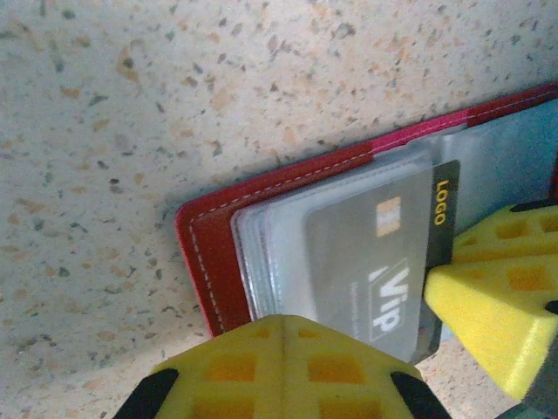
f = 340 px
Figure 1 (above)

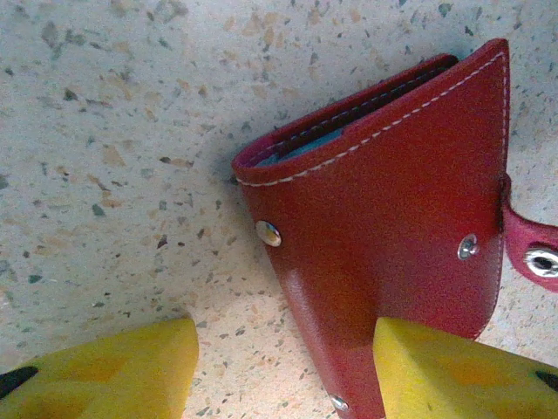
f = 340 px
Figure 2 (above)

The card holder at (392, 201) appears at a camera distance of 7.9 cm.
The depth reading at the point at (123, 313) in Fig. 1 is 8.5 cm.
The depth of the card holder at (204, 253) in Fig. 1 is 8.2 cm.
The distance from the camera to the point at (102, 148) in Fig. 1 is 7.1 cm.
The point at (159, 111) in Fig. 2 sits 6.9 cm from the camera.
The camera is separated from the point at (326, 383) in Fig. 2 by 11.0 cm.
